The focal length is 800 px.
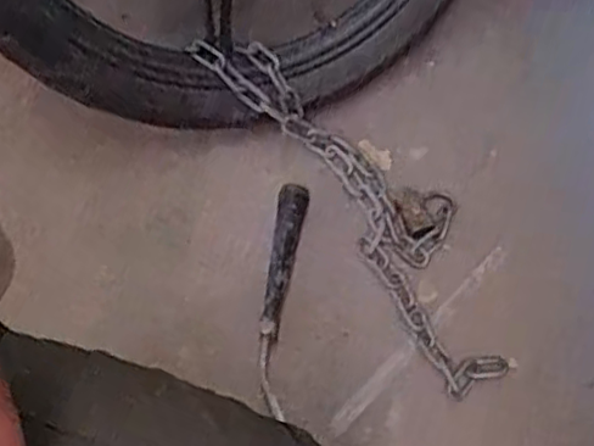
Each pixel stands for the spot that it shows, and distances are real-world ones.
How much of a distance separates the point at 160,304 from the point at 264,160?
0.543 feet

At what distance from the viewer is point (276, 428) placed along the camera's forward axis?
17.18 inches

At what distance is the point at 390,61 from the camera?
739 millimetres

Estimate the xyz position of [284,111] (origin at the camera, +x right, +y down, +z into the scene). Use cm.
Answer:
(-1.2, -10.3, 73.7)

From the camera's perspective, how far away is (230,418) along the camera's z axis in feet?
1.375

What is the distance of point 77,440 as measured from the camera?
14.56 inches

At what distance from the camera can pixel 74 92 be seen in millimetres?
731

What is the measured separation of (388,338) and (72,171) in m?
0.329

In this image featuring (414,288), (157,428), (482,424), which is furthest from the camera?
(414,288)

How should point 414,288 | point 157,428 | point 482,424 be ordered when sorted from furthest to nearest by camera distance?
point 414,288 → point 482,424 → point 157,428

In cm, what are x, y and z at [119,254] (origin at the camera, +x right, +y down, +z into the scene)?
(-16.7, 2.9, 75.8)

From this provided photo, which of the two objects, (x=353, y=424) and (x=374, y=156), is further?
(x=374, y=156)

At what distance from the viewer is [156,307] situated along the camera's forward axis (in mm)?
741

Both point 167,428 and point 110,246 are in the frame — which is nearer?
point 167,428

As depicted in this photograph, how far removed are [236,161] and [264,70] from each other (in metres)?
0.089

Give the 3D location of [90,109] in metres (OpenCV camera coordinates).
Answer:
(-0.186, -0.103, 0.726)

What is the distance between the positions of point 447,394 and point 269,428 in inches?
10.11

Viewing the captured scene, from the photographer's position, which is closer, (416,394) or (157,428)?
(157,428)

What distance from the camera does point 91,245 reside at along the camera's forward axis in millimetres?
758

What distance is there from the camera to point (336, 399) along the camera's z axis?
67.1cm

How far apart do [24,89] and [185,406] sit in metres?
0.402

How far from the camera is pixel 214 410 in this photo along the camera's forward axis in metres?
0.423

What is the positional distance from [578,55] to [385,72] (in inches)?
6.87
